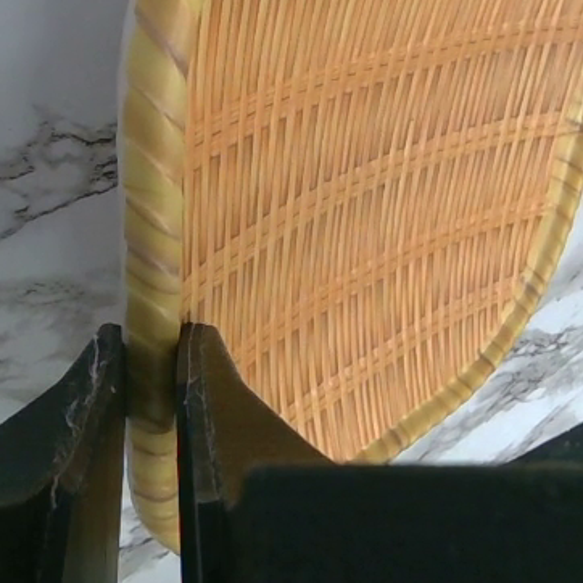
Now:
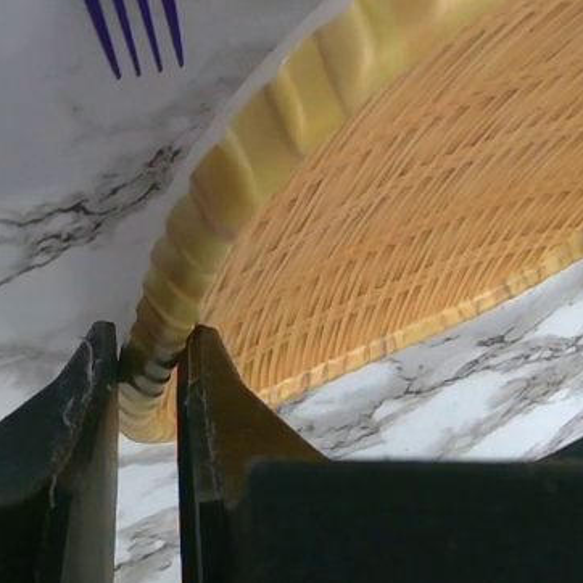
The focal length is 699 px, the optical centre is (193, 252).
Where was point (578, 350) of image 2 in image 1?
[558, 348]
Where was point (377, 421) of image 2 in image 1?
hidden
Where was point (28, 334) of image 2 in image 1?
[74, 269]
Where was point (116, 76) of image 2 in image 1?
out of view
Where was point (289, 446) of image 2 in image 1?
on the gripper
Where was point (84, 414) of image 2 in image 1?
on the gripper
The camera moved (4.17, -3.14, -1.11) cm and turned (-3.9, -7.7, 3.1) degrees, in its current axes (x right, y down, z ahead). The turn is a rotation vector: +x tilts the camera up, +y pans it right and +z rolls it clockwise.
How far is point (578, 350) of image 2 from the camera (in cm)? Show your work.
Match in image 1: (558, 348)
Lens distortion: small
Corrected for the turn = (558, 348) rotated by (3.9, 7.7, -3.1) degrees = (688, 282)
Disparity in x = 688 - 578 = 110 px
Pixels from centre = 688 - 193 = 495 px
Depth = (focal length × move right - pixels from centre × move ahead) / disparity = (699 × 4.17 - 495 × (-1.11)) / 110 = (2914.83 - (-549.45)) / 110 = 3464.28 / 110 = 31.5 cm
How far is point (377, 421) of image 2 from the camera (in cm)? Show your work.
Match in image 1: hidden, so can't triangulate
Estimated depth ≈ 28.8 cm
